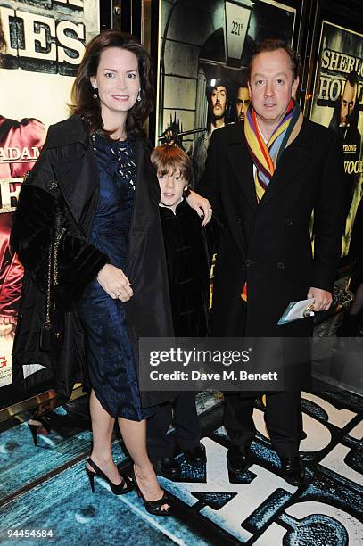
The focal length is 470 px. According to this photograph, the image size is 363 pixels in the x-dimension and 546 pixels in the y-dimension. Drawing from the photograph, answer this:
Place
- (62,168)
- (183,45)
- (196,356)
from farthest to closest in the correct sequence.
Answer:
(183,45)
(196,356)
(62,168)

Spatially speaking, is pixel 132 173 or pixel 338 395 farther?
pixel 338 395

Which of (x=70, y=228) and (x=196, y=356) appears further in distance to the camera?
(x=196, y=356)

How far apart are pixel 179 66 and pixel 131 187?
1.45m

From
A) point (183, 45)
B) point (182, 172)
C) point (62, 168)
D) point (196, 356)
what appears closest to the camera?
point (62, 168)

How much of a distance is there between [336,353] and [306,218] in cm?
193

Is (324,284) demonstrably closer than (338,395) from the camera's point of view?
Yes

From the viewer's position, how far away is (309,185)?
2.01 m

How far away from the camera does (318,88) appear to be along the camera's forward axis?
4.29 metres

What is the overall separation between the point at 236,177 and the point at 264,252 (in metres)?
0.35

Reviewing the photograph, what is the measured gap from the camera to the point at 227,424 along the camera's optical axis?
243cm

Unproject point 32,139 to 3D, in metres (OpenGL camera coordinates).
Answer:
(-0.77, 0.69, -2.41)

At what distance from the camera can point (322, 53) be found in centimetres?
418

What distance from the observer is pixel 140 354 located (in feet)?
6.26

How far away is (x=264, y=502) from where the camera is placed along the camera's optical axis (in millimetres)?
2148

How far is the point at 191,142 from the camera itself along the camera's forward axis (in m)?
3.17

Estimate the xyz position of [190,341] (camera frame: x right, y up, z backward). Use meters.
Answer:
(0.04, -0.33, -2.22)

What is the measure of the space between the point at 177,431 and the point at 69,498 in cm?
59

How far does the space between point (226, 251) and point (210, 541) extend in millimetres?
1254

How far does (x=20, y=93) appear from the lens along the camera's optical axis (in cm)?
230

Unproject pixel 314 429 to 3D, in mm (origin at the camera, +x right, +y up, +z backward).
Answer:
(777, -916, -2721)

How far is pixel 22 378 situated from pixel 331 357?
7.94 feet

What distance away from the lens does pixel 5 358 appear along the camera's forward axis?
264 centimetres
